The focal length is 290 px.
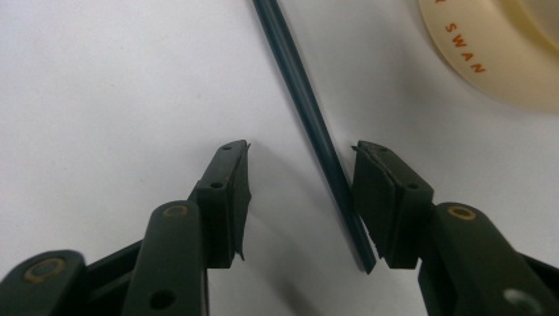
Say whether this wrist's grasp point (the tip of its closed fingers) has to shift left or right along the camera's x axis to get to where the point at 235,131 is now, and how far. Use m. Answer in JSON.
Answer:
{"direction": "left", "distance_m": 0.025}

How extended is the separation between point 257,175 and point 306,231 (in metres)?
0.03

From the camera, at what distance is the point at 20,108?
0.10 metres

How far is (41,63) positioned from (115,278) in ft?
0.29

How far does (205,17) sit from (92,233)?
9.2cm

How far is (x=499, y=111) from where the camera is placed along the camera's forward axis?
0.10m

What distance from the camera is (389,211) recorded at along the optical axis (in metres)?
0.07

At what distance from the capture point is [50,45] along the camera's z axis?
10.2 centimetres

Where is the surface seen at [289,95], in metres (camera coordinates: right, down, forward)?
(0.004, -0.023, 0.105)

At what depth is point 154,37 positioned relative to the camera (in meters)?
0.10

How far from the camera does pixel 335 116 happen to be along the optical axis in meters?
0.11

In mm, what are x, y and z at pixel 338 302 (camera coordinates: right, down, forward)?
(23, 57, 113)

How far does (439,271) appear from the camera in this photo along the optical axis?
0.198 feet

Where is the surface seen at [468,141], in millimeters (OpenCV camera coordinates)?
(71, -6, 107)

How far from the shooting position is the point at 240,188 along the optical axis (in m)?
0.08

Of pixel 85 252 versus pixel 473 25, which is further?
pixel 85 252

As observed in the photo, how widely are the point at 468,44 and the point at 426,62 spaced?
2.4cm

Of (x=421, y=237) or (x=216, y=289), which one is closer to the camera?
(x=421, y=237)

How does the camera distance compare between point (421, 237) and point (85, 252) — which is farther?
point (85, 252)

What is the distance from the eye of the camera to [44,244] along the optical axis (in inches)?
4.30

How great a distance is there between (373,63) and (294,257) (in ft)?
0.26

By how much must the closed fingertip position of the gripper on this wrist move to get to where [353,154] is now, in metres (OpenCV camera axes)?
(0.019, -0.008, -0.005)

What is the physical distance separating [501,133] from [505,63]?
0.04 meters

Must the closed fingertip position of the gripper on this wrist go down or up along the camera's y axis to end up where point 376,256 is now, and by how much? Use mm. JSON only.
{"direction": "down", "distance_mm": 32}

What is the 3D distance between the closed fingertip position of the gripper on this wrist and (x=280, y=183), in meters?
0.01
